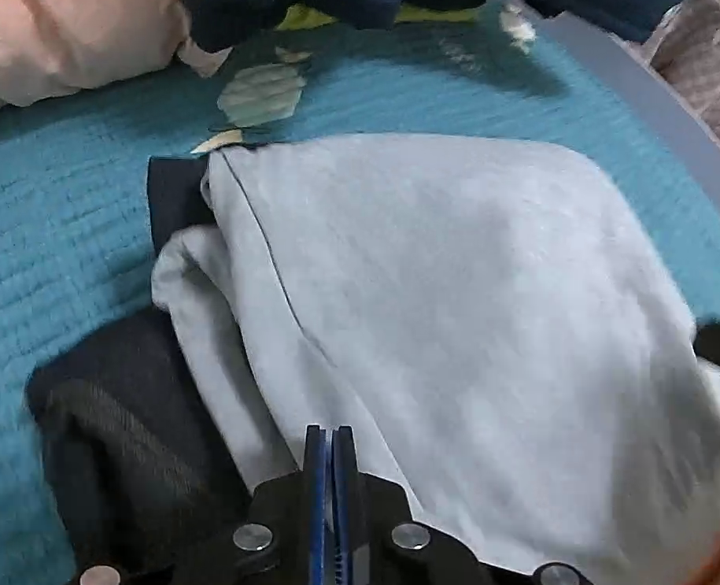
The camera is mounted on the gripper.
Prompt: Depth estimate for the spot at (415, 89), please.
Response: Somewhere near 47.2 centimetres.

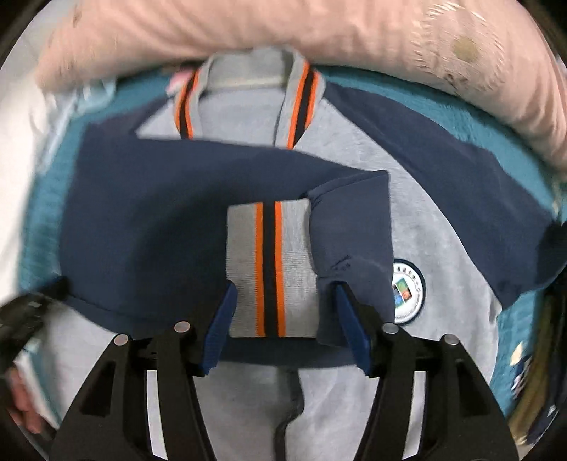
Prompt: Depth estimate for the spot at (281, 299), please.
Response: Somewhere near 12.2 centimetres.

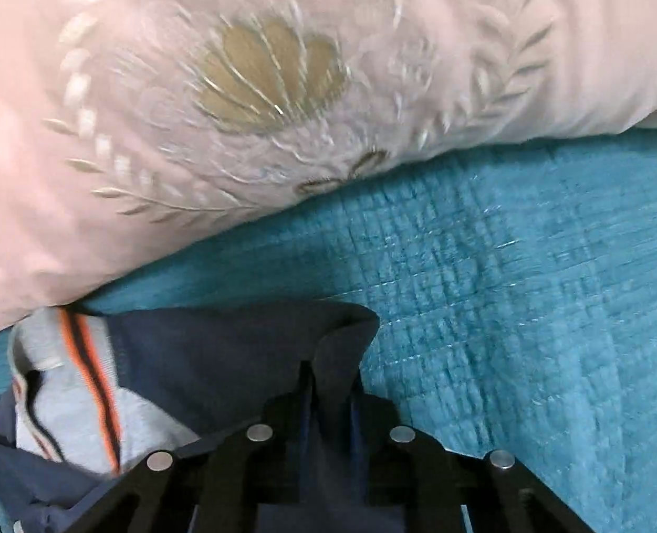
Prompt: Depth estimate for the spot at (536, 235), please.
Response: Somewhere near 13.2 centimetres.

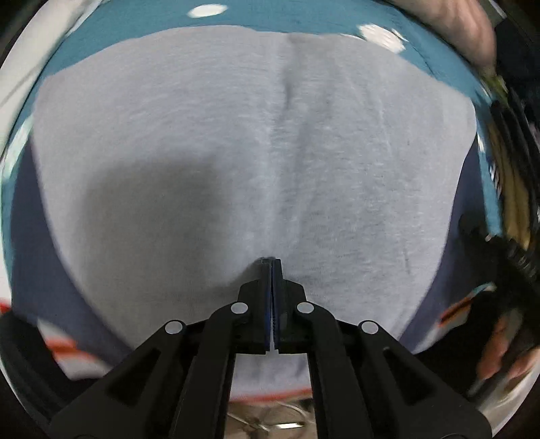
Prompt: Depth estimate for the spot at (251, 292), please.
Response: Somewhere near 9.0 centimetres.

